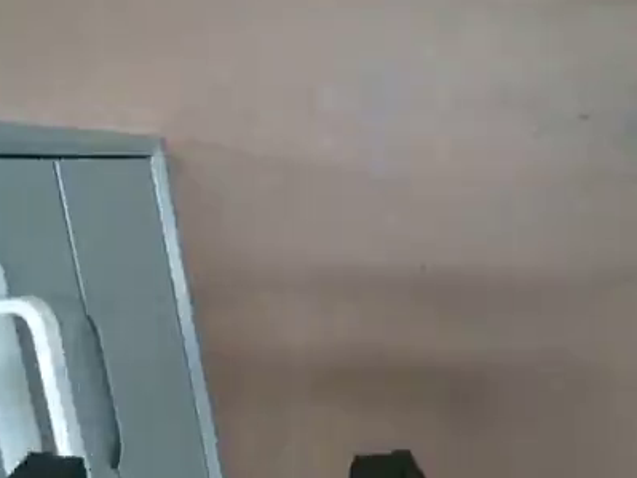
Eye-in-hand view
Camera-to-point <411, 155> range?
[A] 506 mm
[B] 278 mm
[A]
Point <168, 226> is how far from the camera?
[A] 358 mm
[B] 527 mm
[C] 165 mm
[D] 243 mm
[B]
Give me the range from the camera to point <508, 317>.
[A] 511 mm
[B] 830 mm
[A]
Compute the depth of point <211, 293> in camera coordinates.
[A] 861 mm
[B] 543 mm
[B]
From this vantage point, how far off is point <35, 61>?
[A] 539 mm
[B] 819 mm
[A]
